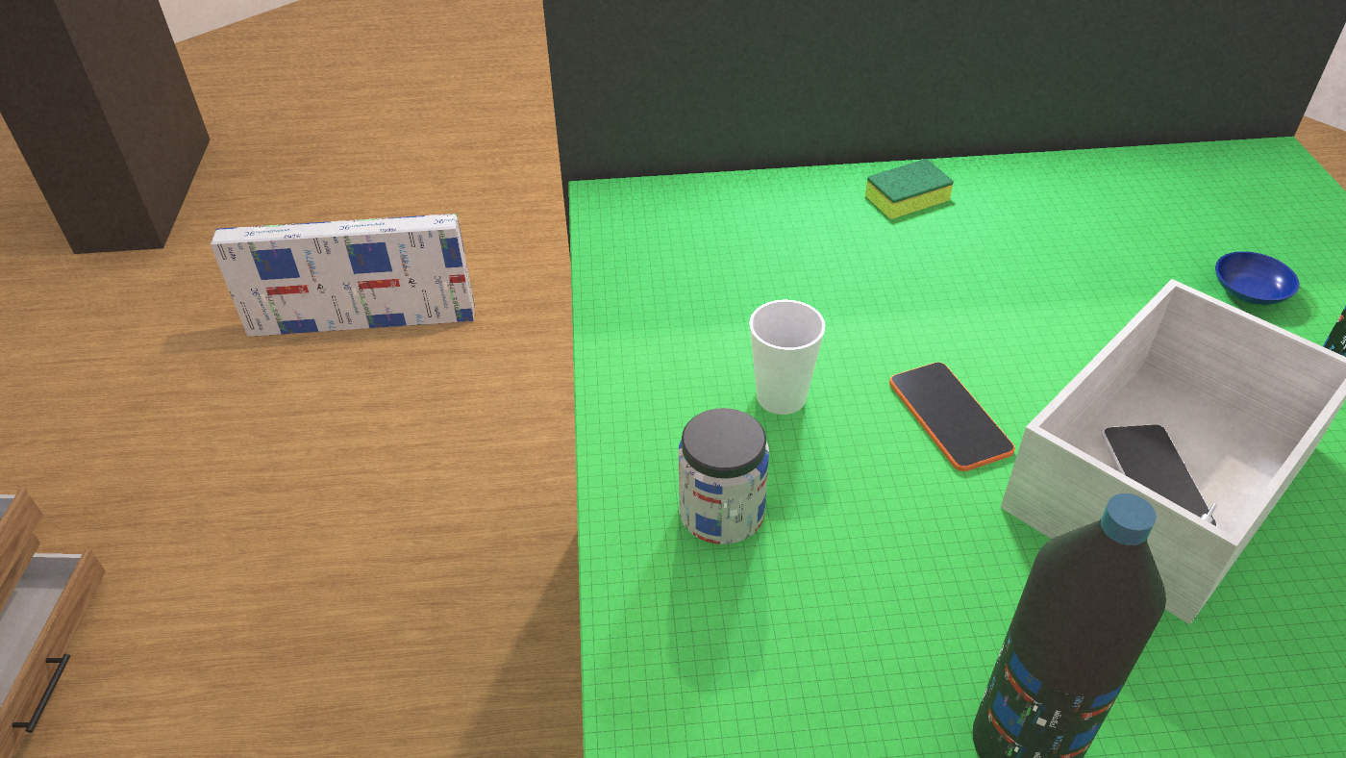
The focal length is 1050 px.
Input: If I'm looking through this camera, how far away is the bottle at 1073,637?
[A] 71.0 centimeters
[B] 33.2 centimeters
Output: [A]
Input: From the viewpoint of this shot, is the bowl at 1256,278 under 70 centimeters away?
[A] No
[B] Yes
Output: [A]
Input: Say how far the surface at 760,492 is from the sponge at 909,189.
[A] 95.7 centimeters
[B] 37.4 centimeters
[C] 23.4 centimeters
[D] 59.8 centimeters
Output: [D]
